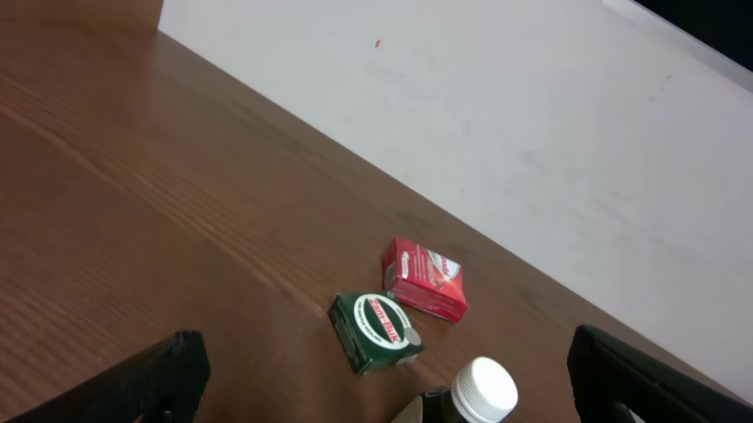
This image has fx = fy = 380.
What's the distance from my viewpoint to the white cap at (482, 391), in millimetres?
The camera is 191 millimetres from the white cap at (482, 391).
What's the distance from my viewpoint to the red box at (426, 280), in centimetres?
Roughly 38.2 centimetres from the viewpoint.
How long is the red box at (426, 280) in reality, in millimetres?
Approximately 95 millimetres.
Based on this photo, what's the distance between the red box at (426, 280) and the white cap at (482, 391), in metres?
Around 0.192 metres.
